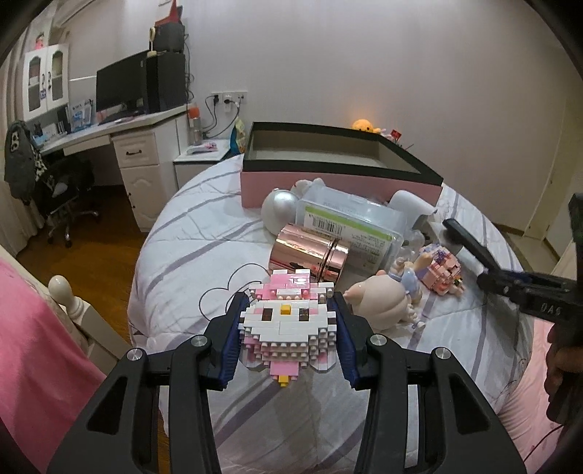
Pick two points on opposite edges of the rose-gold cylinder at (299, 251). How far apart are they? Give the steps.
Real span ≈ 5.1 cm
Endpoints: (274, 244), (343, 266)
Span in the image = √((343 - 274)² + (266 - 244)²) = 72 px
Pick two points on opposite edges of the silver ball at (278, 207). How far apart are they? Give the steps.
Real span ≈ 4.4 cm
Endpoints: (274, 235), (282, 189)
Span in the image = √((282 - 274)² + (235 - 189)²) = 47 px
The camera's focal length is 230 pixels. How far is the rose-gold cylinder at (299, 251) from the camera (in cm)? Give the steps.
Depth = focal length · real span / span in the image = 230 · 5.1 / 72 = 16.3 cm
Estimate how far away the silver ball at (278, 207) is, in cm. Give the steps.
Depth = focal length · real span / span in the image = 230 · 4.4 / 47 = 21.5 cm
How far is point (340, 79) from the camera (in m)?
1.128
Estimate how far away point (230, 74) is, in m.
1.122
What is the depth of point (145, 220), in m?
1.220
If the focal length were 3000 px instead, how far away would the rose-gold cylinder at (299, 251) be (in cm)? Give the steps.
Depth = focal length · real span / span in the image = 3000 · 5.1 / 72 = 212.5 cm
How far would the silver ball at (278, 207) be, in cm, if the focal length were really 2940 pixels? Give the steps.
Depth = focal length · real span / span in the image = 2940 · 4.4 / 47 = 275.2 cm
